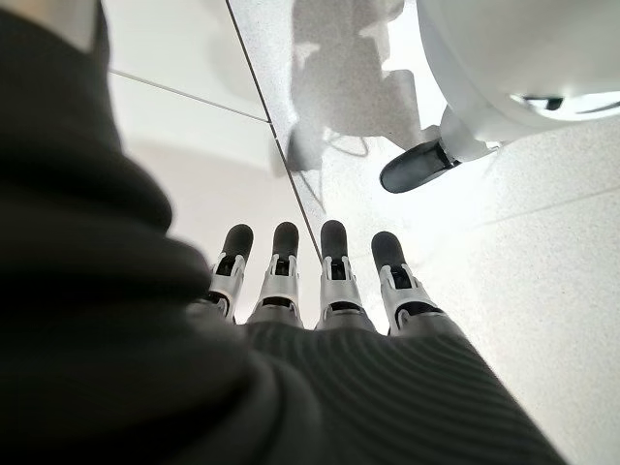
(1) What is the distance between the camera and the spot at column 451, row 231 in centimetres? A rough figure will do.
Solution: 52
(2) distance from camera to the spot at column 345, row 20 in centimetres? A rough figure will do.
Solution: 49
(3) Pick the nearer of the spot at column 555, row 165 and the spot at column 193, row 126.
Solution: spot at column 193, row 126
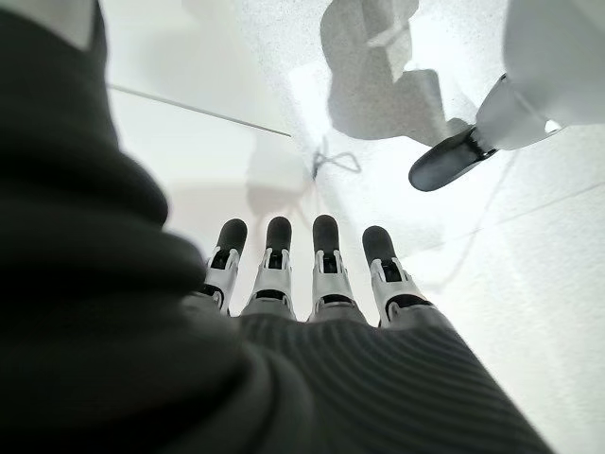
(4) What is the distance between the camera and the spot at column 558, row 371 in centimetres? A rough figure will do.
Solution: 49
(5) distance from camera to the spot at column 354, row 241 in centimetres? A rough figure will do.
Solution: 57
